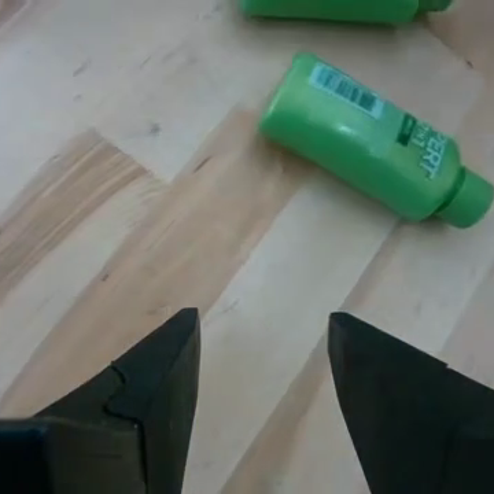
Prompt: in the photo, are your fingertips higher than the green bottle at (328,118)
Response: no

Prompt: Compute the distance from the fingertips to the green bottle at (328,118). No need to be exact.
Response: about 10 centimeters

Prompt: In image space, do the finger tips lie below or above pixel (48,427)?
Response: above

